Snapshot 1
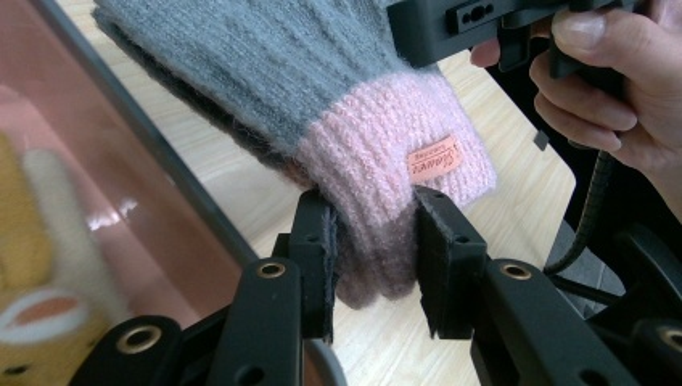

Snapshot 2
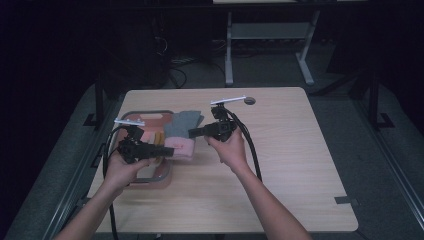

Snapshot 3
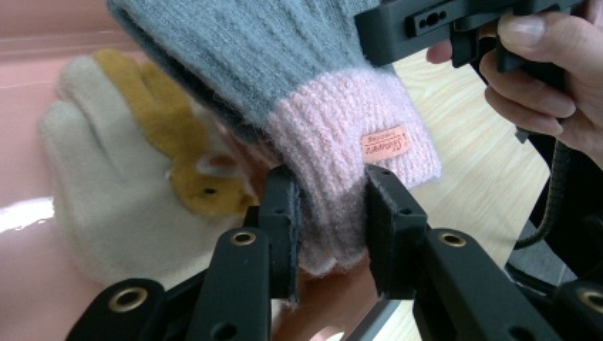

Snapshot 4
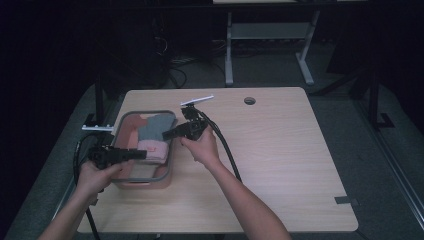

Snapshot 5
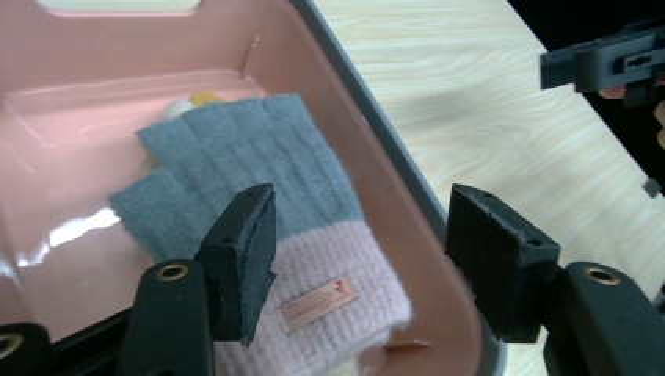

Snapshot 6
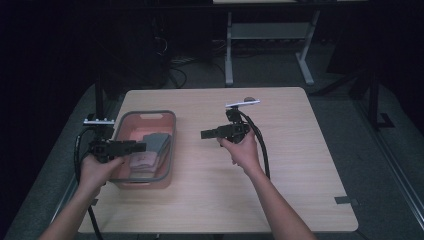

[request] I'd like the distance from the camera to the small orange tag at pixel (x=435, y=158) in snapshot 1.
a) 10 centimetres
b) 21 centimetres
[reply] a
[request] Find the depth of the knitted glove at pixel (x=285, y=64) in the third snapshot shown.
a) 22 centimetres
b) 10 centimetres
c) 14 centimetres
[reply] b
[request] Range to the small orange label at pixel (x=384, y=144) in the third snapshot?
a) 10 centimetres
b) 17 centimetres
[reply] a
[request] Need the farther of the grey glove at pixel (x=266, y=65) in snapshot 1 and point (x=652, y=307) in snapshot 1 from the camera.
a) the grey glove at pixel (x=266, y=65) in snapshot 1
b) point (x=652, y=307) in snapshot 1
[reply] b
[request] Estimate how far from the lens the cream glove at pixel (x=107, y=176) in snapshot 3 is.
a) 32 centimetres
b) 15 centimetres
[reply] b
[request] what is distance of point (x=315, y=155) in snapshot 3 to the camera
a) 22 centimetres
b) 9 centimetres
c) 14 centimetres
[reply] b
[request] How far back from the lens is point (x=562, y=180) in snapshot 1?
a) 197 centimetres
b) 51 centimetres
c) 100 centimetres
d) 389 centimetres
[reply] b
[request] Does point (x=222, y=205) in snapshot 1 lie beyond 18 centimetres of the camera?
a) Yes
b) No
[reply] a
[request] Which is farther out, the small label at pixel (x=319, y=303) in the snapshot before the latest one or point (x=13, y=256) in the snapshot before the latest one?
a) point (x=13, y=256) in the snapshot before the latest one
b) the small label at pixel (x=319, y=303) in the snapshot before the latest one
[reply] a
